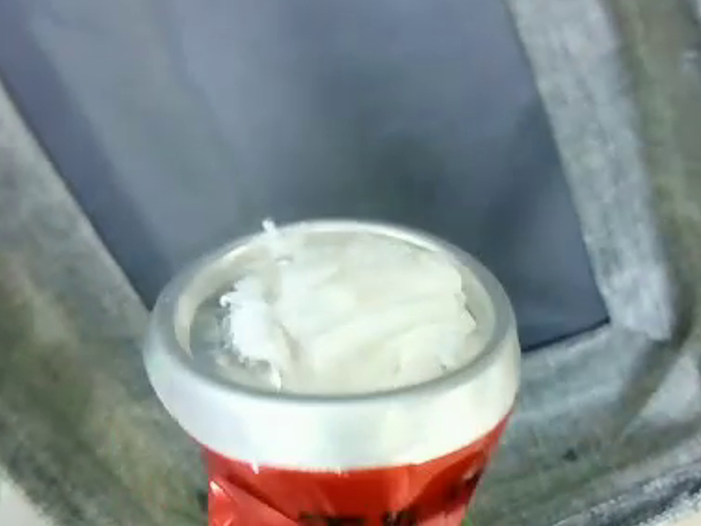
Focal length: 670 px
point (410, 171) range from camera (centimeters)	22
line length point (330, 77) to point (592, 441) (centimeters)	16
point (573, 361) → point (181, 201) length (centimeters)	15
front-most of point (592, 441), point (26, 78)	point (26, 78)
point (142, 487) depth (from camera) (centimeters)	24
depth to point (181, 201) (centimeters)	22
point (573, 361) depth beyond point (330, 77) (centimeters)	4
